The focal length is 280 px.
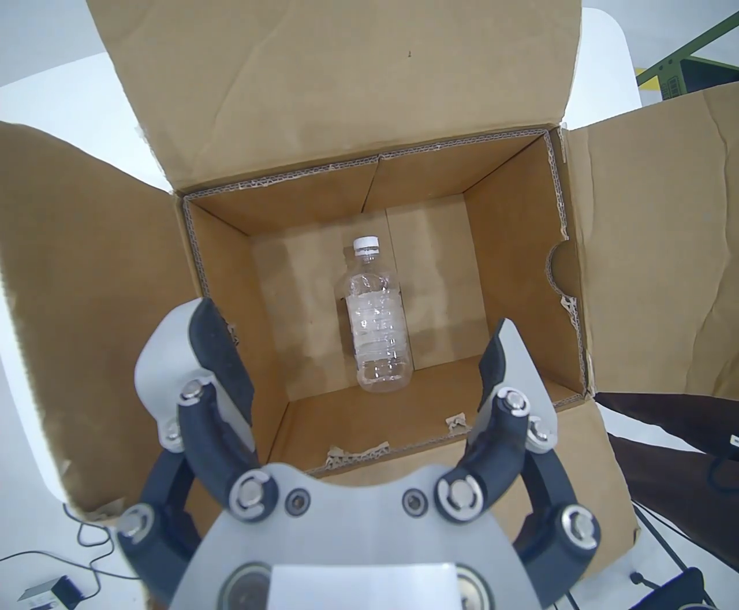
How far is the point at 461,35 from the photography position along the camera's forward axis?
0.17 metres

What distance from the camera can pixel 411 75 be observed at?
17.4 centimetres

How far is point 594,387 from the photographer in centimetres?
23.6

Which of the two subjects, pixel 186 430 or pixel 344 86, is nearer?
pixel 186 430

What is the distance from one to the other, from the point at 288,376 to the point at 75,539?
1.446 feet

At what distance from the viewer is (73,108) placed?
310 millimetres

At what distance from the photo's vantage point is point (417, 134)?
0.642ft

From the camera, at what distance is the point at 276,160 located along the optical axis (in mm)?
190

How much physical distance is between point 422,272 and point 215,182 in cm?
26.2

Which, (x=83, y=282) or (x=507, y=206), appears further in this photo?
(x=507, y=206)

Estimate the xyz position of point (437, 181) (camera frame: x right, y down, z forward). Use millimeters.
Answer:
(83, -136, 292)

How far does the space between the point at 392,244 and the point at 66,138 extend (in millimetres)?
438

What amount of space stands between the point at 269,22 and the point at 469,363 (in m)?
0.38

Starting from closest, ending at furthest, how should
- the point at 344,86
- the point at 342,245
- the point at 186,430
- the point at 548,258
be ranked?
1. the point at 186,430
2. the point at 344,86
3. the point at 548,258
4. the point at 342,245

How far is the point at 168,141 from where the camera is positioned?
17.0 centimetres

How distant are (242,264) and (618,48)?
650 millimetres

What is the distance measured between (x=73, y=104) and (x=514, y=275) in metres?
0.58

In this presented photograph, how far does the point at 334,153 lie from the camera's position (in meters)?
0.19

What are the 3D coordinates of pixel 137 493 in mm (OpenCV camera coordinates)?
(-94, 78, 109)

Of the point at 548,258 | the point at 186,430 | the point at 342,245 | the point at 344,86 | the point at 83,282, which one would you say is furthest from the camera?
the point at 342,245

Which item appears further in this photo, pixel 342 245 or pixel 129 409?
pixel 342 245

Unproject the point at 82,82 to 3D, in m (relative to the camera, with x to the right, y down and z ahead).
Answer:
(-0.353, -0.287, 0.309)

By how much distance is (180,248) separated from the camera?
0.19m
